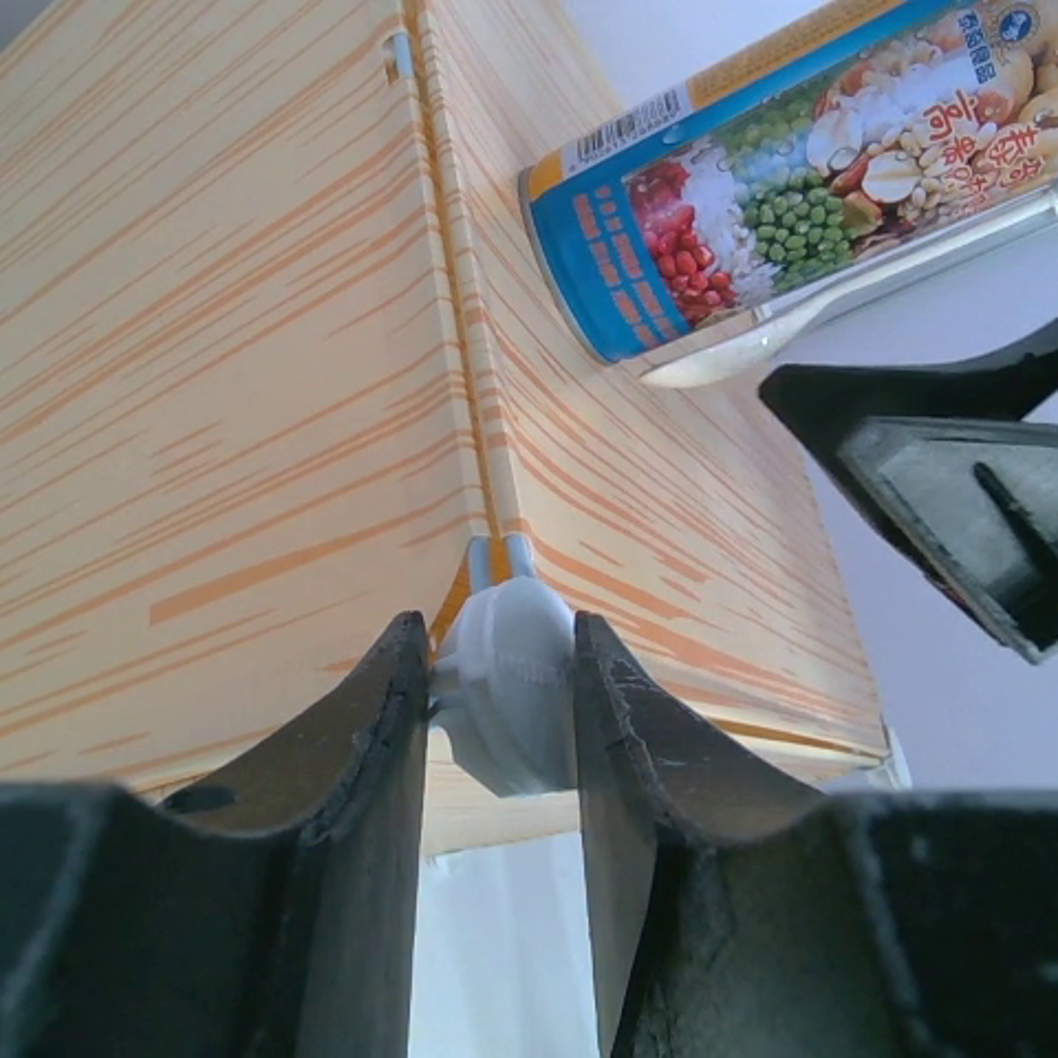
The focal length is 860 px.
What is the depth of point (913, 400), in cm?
27.6
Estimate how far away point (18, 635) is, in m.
0.221
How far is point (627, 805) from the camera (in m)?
0.071
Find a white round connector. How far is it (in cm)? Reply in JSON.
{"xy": [499, 688], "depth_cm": 12.5}
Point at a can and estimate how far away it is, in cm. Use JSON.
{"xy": [882, 122], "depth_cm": 20.2}
